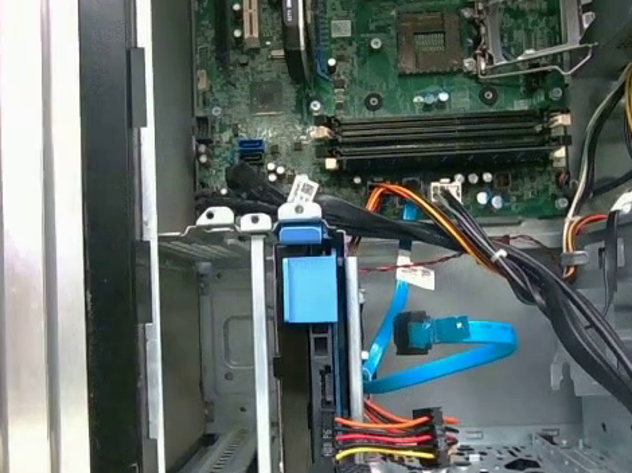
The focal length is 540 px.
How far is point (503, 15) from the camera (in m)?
0.347
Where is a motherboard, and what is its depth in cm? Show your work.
Position in the image: (336, 75)
Opposite edges: (195, 86), (565, 86)
Apparent size = 565 - 195 = 370 px
Physical size: about 24.2 cm
Distance = focal length * physical size / apparent size = 540 * 24.2 / 370 = 35.3 cm
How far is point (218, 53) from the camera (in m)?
0.357
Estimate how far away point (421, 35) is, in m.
0.350
